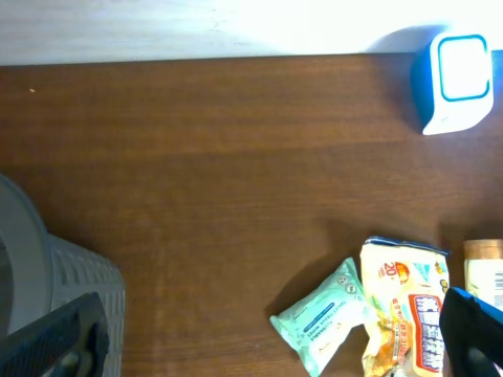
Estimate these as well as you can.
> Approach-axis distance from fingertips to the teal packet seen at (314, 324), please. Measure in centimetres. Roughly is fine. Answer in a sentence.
Measured along the approach axis, the fingertips are short of the teal packet seen at (314, 324) by 23 cm.
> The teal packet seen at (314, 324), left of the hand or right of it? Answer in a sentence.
From the hand's current position, the teal packet seen at (314, 324) is to the right.
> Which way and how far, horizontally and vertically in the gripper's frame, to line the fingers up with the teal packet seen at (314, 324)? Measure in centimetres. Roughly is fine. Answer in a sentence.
The gripper should go 5 cm to the right and 26 cm down.
